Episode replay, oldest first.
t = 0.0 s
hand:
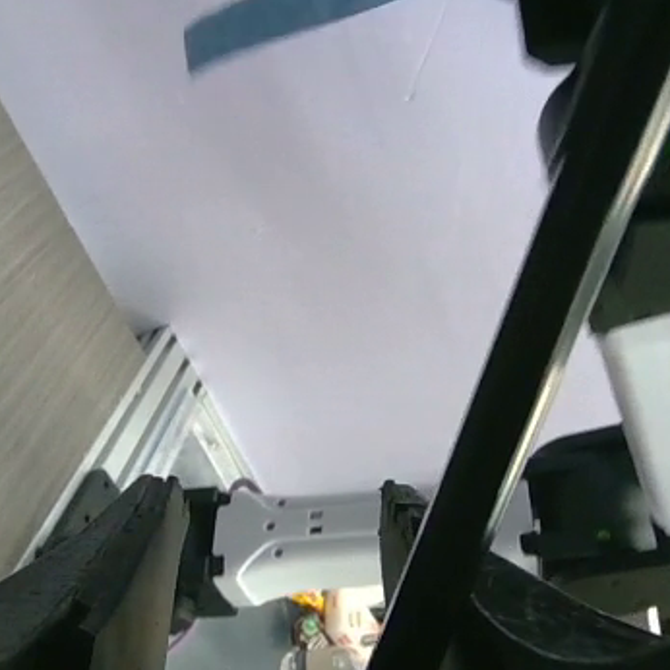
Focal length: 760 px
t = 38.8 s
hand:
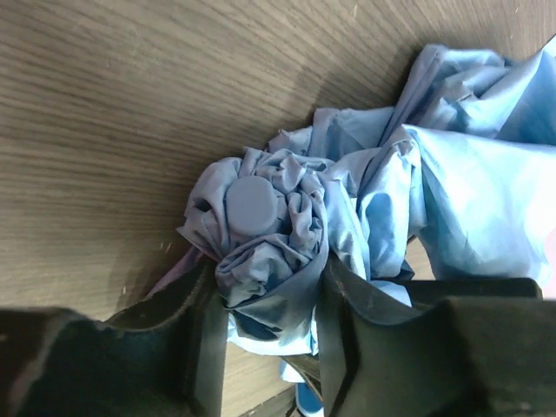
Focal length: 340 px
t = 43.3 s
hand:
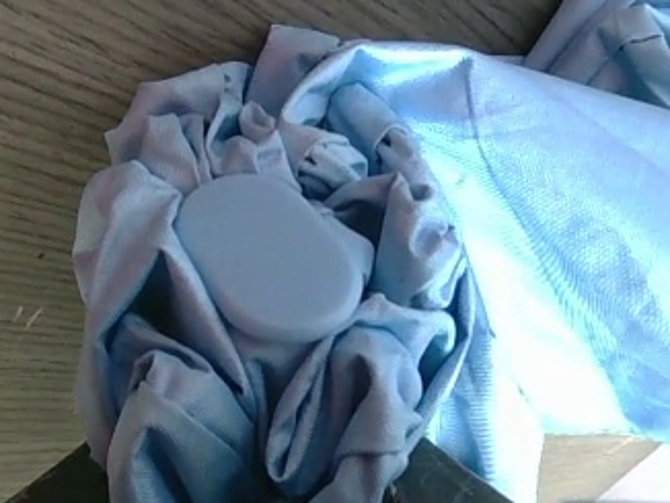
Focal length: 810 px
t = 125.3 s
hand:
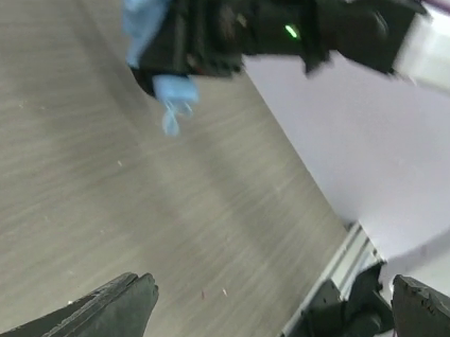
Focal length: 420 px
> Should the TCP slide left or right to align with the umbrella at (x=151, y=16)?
Left!
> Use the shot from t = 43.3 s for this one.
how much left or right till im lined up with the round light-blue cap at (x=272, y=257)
2 mm right, approximately.
